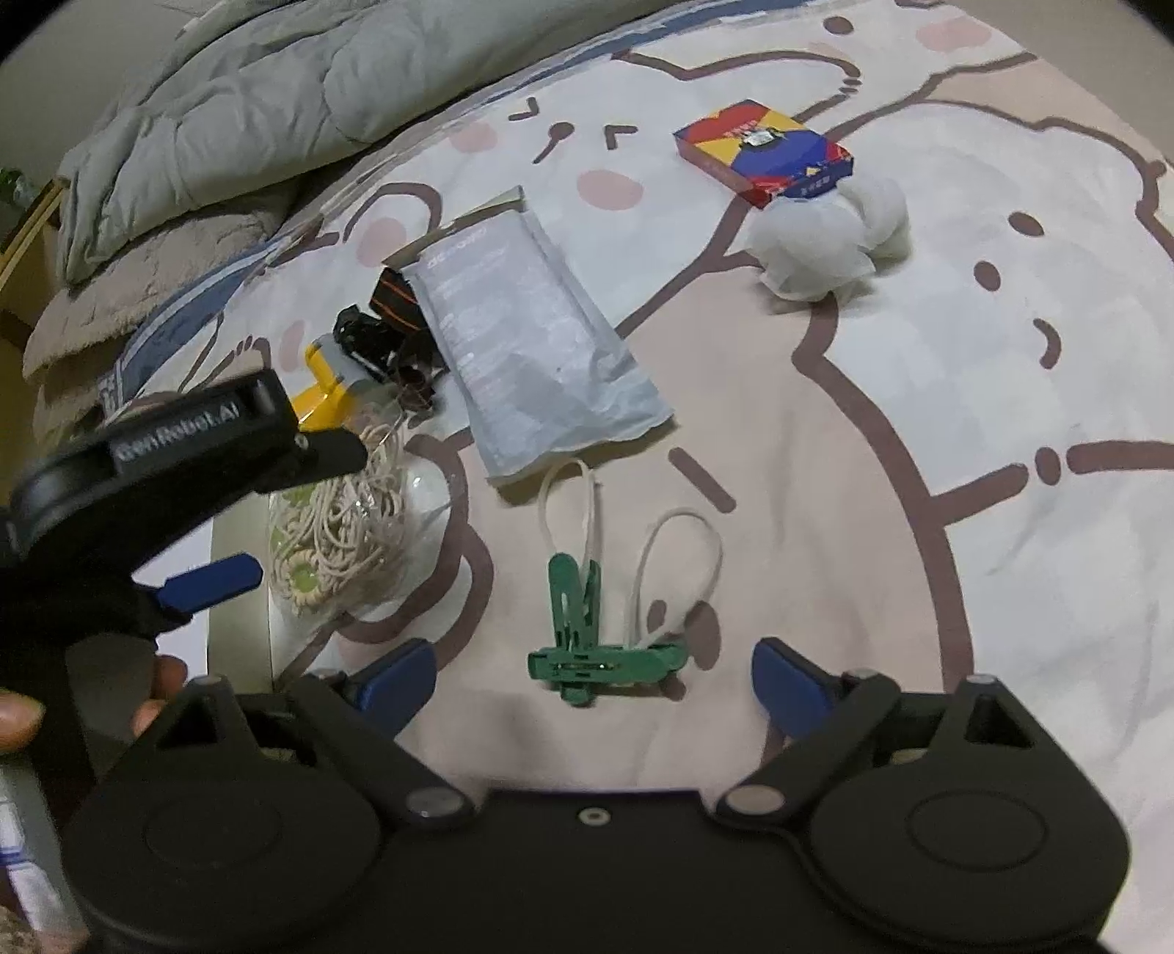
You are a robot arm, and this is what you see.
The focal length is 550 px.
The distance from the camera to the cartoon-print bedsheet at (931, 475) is 0.167 m.
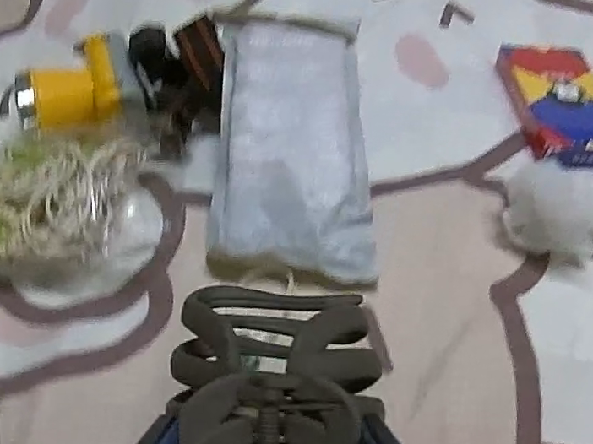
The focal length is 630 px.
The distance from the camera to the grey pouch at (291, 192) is 0.289 m.
